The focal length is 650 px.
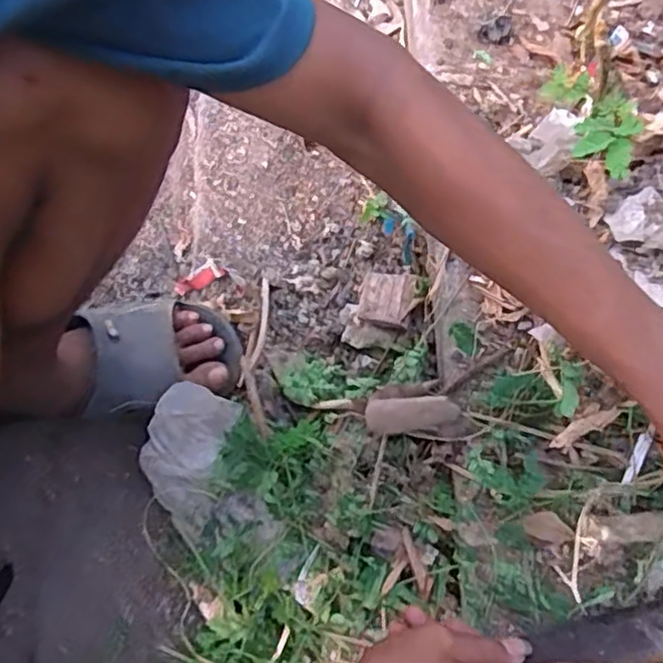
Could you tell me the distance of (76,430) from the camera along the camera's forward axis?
2.105 ft

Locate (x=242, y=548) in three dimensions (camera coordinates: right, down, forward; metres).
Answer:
(-0.069, 0.172, 0.556)

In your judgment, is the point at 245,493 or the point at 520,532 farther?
the point at 245,493

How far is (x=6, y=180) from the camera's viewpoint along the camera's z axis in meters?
0.30

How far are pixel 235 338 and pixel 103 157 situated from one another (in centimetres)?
33.2

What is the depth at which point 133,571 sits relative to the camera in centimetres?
60.4

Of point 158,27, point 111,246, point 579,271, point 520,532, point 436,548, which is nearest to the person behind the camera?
point 158,27

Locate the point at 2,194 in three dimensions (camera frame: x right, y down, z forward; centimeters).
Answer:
(-15.1, -6.5, 31.1)

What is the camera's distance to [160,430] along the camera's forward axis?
57.9 cm

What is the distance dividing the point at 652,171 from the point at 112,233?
415mm

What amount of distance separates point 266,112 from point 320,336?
1.185 feet

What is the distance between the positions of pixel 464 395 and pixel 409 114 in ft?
0.89

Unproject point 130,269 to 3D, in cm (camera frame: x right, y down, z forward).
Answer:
(-20.2, -6.7, 68.1)

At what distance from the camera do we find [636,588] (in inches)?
17.96

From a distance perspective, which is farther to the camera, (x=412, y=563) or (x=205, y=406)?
(x=205, y=406)

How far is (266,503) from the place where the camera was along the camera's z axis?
56.5cm

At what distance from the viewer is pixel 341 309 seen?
653mm

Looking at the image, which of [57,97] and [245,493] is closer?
[57,97]

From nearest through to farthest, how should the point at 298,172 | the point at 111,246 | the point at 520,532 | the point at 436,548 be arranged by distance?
the point at 111,246 → the point at 520,532 → the point at 436,548 → the point at 298,172

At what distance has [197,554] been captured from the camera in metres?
0.58

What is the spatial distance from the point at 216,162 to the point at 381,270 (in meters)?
0.22

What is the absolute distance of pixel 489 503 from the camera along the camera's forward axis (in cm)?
48.5

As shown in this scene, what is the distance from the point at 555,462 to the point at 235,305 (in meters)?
0.33
